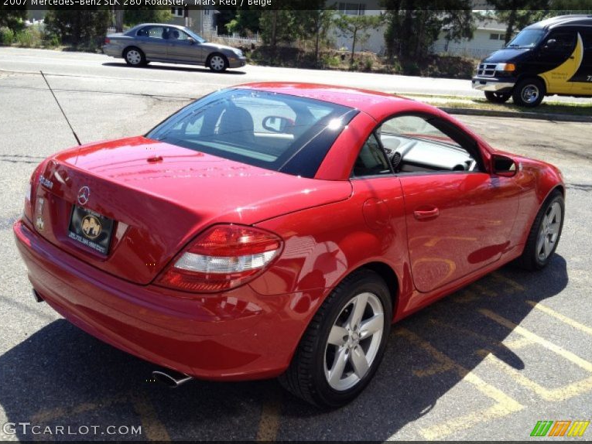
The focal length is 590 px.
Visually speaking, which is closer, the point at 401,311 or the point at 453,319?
the point at 401,311

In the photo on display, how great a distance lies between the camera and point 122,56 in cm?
2024

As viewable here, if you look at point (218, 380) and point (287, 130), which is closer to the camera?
point (218, 380)

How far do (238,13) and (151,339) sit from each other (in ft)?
134

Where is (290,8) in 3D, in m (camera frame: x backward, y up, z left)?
(-30.76, 11.00, 0.28)

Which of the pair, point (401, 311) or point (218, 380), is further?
point (401, 311)

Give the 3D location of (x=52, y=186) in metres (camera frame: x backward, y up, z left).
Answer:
(-2.95, 0.18, 1.21)

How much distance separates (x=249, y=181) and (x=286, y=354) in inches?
32.0

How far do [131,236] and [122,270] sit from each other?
6.3 inches

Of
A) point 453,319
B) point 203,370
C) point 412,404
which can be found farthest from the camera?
point 453,319

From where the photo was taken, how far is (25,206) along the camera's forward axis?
10.6 ft

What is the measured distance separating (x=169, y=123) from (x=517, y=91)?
568 inches

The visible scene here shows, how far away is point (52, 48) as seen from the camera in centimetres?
2722

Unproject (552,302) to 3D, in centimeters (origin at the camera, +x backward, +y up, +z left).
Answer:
(-455, -61, -197)

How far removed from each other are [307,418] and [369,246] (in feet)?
2.94

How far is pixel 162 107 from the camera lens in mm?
11832

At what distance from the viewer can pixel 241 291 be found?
2432 mm

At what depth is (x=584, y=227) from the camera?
21.0ft

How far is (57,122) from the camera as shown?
9.54 meters

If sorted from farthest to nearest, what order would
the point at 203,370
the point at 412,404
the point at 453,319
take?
the point at 453,319
the point at 412,404
the point at 203,370

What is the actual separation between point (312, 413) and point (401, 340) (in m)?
1.03

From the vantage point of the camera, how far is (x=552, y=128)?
1351 cm

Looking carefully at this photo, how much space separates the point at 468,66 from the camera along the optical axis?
3309cm
